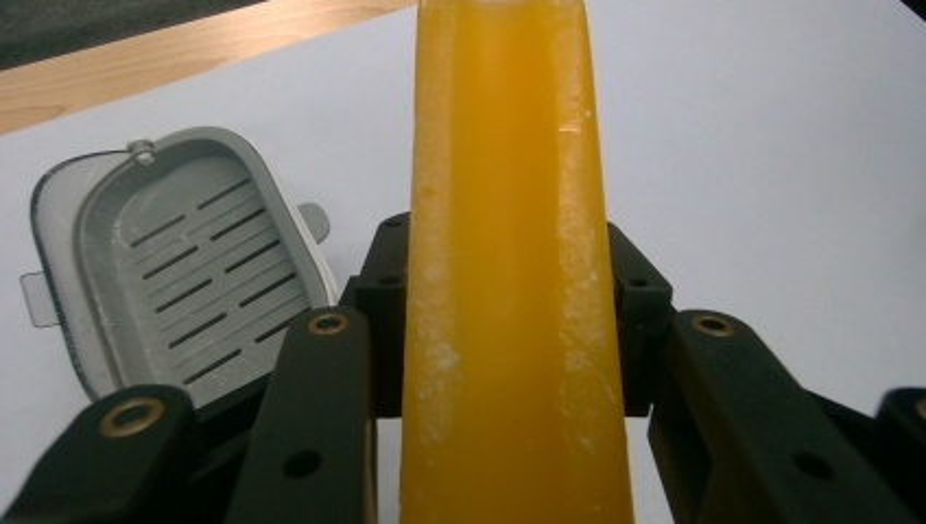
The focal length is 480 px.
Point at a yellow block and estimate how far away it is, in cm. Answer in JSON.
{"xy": [512, 409], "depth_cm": 6.9}
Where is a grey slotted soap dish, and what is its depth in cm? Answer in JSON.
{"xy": [184, 263], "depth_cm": 19.5}
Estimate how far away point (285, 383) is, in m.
0.064
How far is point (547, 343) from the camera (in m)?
0.072
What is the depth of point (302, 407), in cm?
6.0
